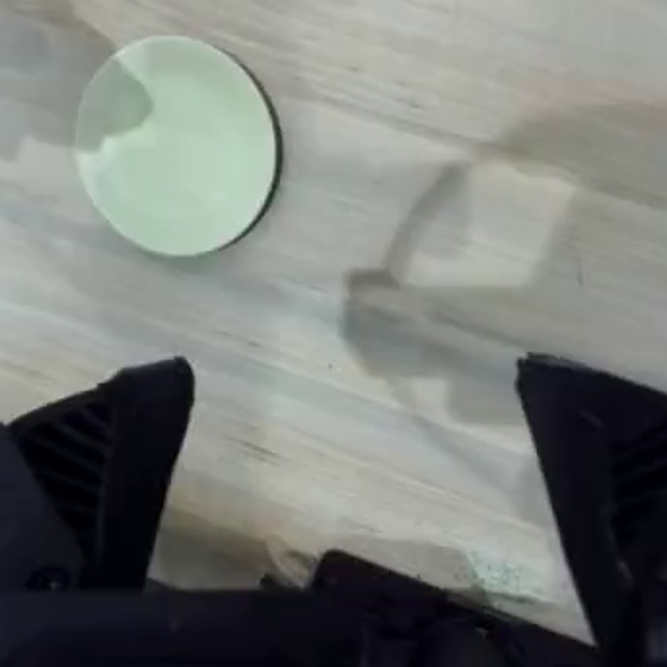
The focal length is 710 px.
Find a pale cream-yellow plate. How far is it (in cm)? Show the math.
Pixel: (181, 142)
Endpoints: (177, 35), (177, 255)
Size in the image = 255 − 35 = 220 px
True size ≈ 11.6 cm
Distance from the camera = focal length × true size / size in the image = 710 × 11.6 / 220 = 37.4 cm
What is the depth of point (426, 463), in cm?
40.4
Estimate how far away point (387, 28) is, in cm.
35.4
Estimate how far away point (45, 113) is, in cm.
40.0
